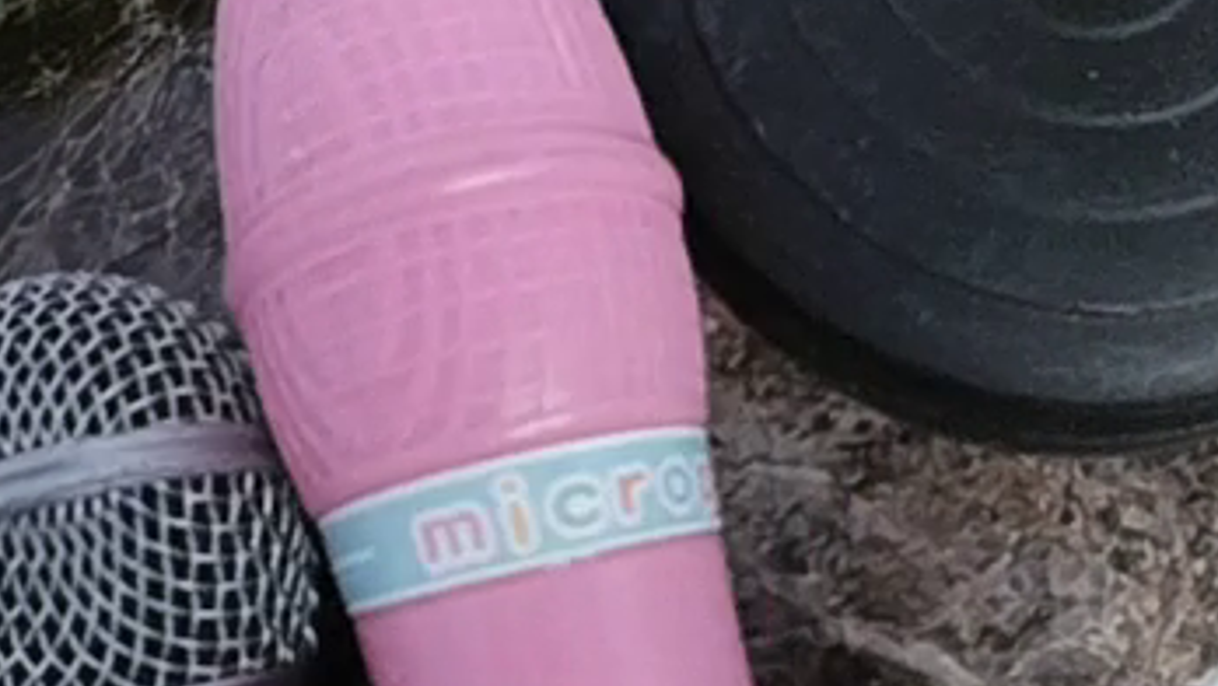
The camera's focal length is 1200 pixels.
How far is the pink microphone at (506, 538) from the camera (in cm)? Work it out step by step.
Real span: about 3.2 cm
Edge pixels: (338, 569), (714, 500)
Apparent span = sqrt((714 - 338)^2 + (569 - 500)^2) = 382 px
Depth = focal length * real span / apparent span = 1200 * 3.2 / 382 = 10.1 cm
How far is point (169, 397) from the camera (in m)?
0.106
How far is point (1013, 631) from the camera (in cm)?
11.9
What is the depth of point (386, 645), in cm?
9.8
